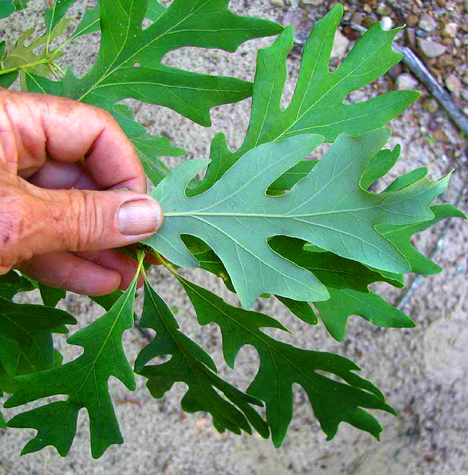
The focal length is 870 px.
**Question:** What's the minimum gripper opening that fits around the pale green leaf underside at (290, 215)?
**Answer:** 5.6 cm.

**Question:** What's the camera depth reading for the dark green leaf at (314, 94)?
**Answer:** 33.5 cm.

**Question:** Camera-to-pale green leaf underside at (290, 215) range?
**Answer:** 31.1 cm.

